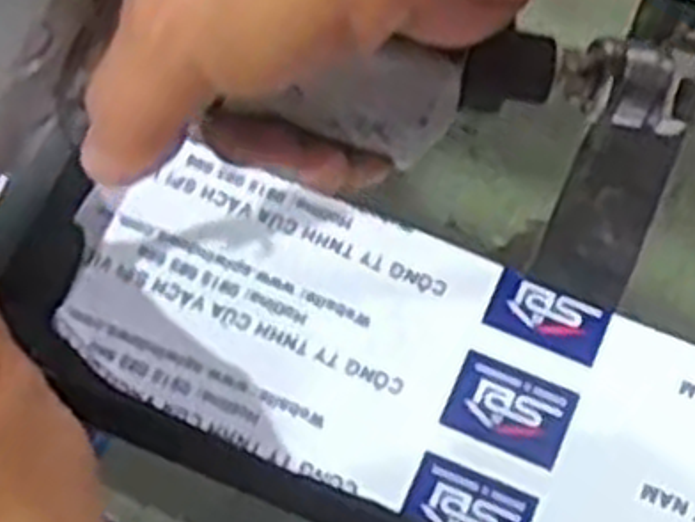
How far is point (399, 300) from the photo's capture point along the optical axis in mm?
454

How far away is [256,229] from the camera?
467 mm

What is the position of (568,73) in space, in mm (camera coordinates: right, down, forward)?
(59, -50, 321)

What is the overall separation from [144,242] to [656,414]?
201mm

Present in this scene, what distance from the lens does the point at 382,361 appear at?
44.8 cm

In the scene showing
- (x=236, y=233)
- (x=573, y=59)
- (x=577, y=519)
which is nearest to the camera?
(x=573, y=59)

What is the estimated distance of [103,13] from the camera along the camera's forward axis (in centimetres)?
29.7

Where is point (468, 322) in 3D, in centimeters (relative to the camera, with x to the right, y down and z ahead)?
(4.5, 2.3, 44.7)

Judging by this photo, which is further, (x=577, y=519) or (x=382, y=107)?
(x=577, y=519)

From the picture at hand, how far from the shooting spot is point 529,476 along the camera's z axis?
430mm

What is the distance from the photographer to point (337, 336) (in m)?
0.452

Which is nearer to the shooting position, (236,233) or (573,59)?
(573,59)

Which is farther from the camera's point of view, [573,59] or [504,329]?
[504,329]

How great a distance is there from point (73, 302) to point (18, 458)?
3.86 inches

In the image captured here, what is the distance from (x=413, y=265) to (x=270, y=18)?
0.206 metres

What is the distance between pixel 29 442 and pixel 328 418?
0.354 ft

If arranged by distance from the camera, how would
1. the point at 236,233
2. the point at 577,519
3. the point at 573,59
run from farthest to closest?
the point at 236,233
the point at 577,519
the point at 573,59

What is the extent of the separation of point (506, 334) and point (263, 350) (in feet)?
0.294

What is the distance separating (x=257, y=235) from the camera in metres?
0.466

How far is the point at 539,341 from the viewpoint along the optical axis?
0.443 metres

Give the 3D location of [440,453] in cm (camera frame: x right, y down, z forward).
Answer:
(3.3, 6.9, 43.5)

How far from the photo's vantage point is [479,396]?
0.440 metres

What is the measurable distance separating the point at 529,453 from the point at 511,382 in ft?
0.086
